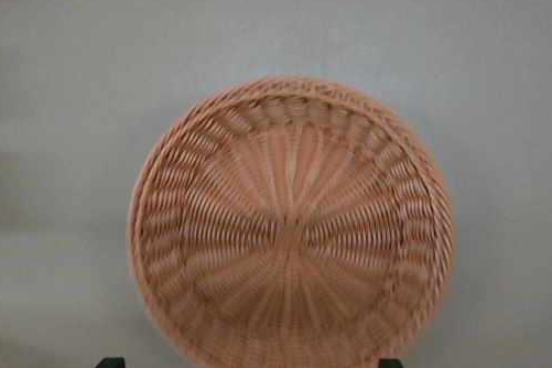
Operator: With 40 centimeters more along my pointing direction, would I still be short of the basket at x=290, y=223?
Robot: no
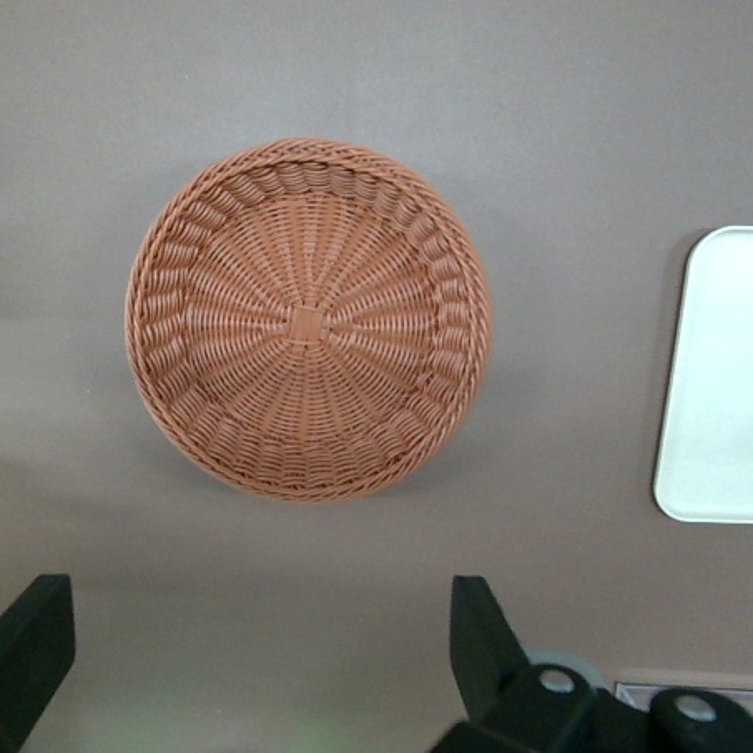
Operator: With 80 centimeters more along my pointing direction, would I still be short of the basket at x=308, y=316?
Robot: no
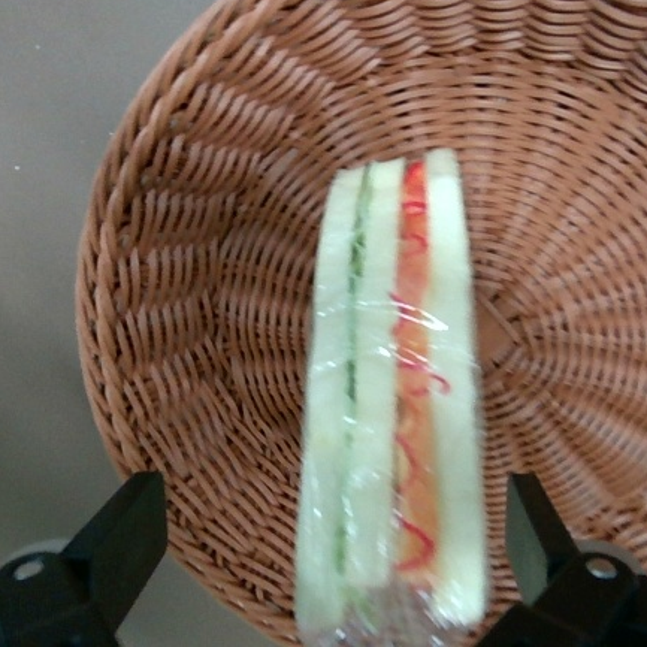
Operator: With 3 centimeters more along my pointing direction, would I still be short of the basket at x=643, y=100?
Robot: yes
